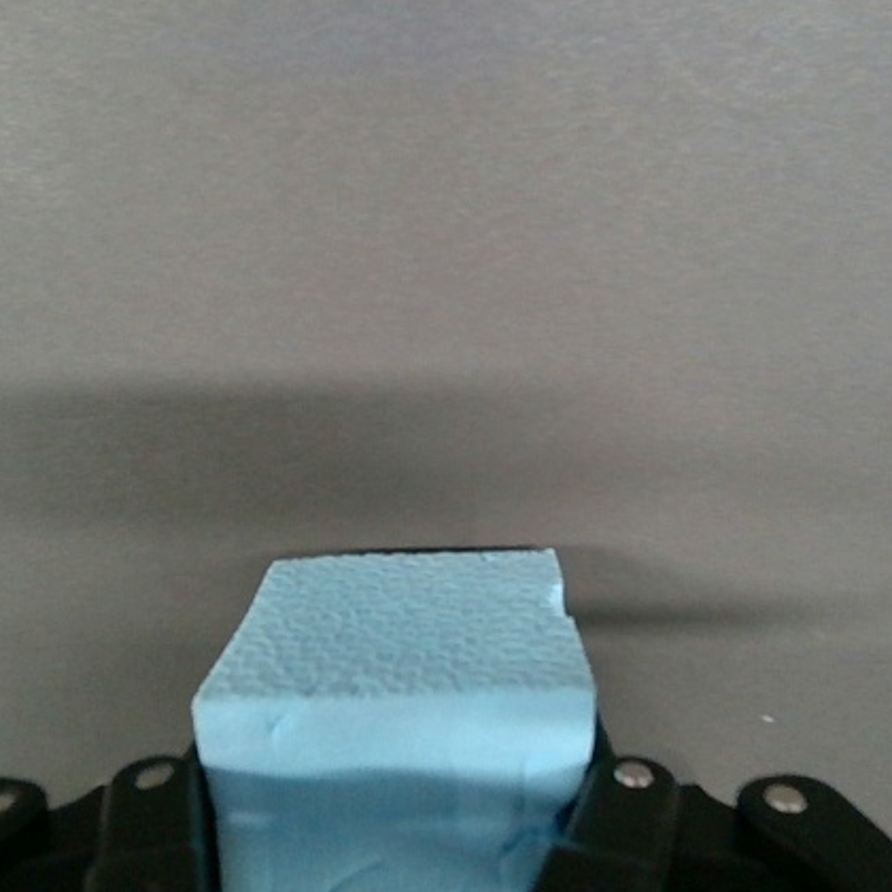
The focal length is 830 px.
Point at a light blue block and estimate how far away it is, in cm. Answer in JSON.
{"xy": [393, 712], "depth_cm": 12.1}
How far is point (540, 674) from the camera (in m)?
0.126
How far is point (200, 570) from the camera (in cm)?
18.6
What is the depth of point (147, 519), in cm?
18.4
